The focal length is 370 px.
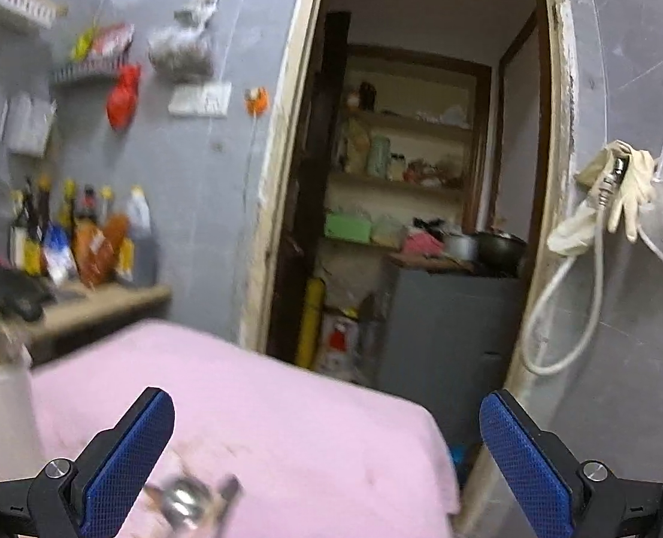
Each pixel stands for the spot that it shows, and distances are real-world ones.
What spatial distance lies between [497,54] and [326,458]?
7.274 feet

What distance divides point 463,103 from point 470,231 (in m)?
0.813

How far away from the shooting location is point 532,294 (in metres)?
0.839

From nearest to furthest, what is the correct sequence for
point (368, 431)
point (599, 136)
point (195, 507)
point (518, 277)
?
point (195, 507) < point (368, 431) < point (599, 136) < point (518, 277)

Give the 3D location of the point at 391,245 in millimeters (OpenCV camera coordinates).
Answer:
(342, -136, 2068)

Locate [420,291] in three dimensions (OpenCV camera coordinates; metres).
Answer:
(0.294, 0.074, 1.191)

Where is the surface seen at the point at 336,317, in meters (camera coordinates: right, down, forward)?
(0.030, 0.268, 2.035)

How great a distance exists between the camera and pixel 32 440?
0.160m

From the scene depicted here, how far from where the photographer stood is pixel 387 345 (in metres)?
1.224

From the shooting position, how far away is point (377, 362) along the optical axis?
1.310 meters

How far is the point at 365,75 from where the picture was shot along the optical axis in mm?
2075

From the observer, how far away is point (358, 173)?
2.094 m

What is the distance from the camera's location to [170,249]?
900 mm

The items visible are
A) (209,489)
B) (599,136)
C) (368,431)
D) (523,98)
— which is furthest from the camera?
(523,98)

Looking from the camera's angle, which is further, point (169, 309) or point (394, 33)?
point (394, 33)

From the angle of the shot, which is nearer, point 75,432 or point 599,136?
point 75,432

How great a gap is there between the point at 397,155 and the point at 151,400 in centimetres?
219.1

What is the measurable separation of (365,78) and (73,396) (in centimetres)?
225.6

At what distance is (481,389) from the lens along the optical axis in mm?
1226

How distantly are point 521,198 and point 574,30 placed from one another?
2.655 ft

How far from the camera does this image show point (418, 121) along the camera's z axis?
200.1 centimetres

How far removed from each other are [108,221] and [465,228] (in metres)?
1.749
